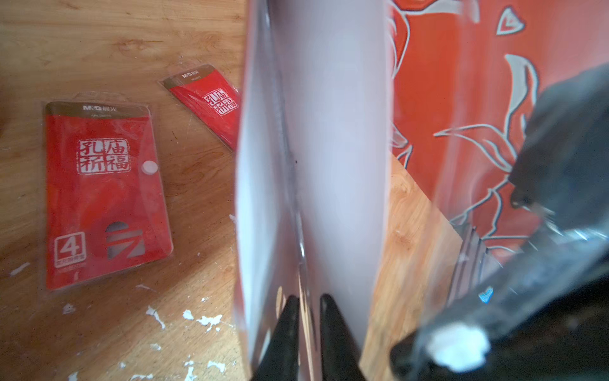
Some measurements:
(1) How far from the camera would you say the packs @ <102, 195> is, in centimeters? Number only.
Solution: 18.7
(2) How far away does the spot at pixel <82, 314> sit from the point where this was shot, in centimeters? Number only.
Solution: 15.9
(3) Which one's nearer, the spot at pixel <416, 113> or the spot at pixel <330, 313>?
Solution: spot at pixel <330, 313>
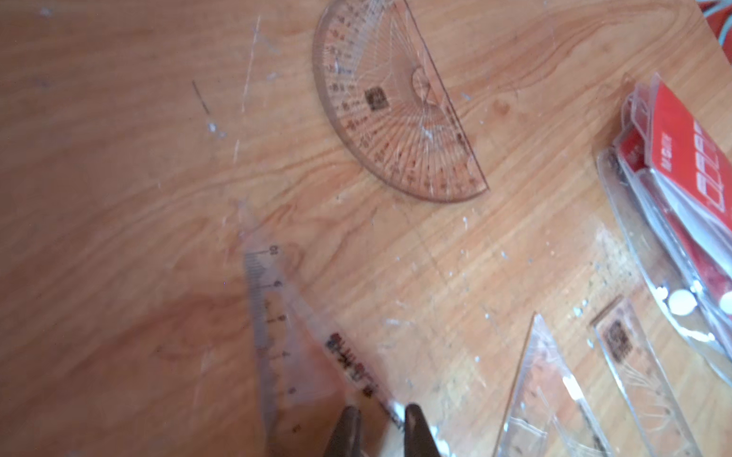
(4) How far from the camera would you say the square code @ <618, 339> is, in centimeters? Number only.
Solution: 14.3
(5) How far away does the spot at pixel <563, 100> sit from the point where this was shot, in centimeters? Number only.
Solution: 16.9
(6) Which one's nearer, the spot at pixel <643, 139> or the spot at pixel <238, 380>?
Solution: spot at pixel <238, 380>
